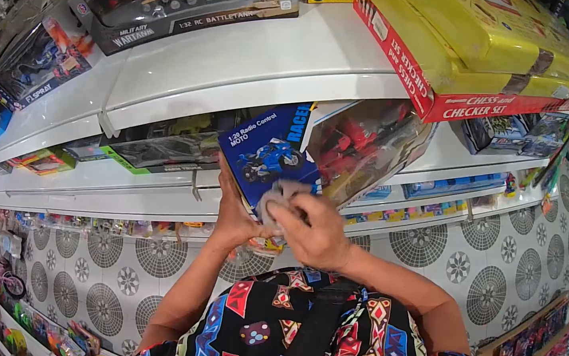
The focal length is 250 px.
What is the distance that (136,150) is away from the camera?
21.61 inches

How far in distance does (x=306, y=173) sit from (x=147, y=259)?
138.9cm

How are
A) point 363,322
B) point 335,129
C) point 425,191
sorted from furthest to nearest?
point 425,191 → point 335,129 → point 363,322

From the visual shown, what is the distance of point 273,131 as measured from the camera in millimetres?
348

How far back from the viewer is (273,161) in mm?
324

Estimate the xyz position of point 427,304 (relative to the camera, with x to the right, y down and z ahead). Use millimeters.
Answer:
(214, 189, 283)

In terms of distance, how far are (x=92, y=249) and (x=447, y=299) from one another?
1961 millimetres

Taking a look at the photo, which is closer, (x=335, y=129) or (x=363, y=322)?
(x=363, y=322)

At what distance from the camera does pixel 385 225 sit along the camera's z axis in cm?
115.5

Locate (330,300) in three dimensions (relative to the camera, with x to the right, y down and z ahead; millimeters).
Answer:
(55, 146, 263)

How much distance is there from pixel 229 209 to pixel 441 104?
31.7 centimetres

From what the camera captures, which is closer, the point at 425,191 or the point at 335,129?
the point at 335,129

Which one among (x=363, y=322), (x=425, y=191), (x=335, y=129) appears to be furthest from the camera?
(x=425, y=191)

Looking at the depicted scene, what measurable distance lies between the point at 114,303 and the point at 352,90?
1797 millimetres

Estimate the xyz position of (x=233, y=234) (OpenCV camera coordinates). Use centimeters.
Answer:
(-7.8, 8.7, 36.4)

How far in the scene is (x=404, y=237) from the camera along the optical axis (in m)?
1.229

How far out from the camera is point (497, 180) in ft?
2.403

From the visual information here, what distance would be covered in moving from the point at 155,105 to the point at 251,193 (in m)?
0.165

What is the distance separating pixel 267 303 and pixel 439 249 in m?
1.355

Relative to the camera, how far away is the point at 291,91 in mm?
246

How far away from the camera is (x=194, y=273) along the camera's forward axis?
34.9 centimetres

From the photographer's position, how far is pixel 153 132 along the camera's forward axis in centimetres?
52.0
